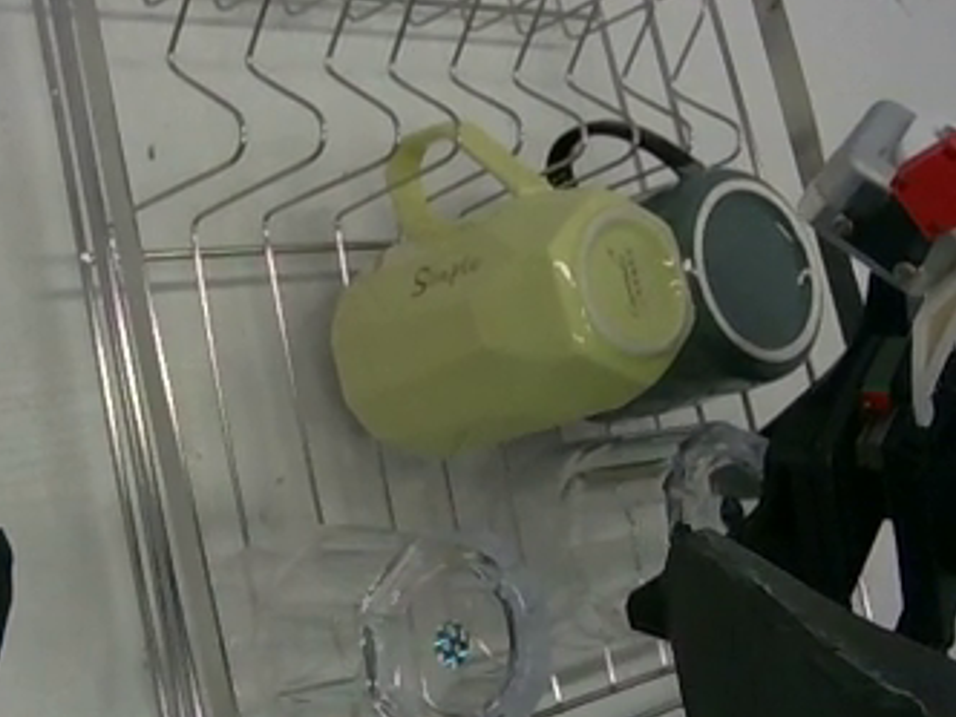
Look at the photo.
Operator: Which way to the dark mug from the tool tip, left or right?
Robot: Right
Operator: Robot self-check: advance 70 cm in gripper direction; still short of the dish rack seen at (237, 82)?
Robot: No
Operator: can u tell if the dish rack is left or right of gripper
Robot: Left
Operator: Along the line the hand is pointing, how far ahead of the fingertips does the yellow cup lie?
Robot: 16.5 cm
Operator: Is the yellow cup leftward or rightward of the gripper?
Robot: Right
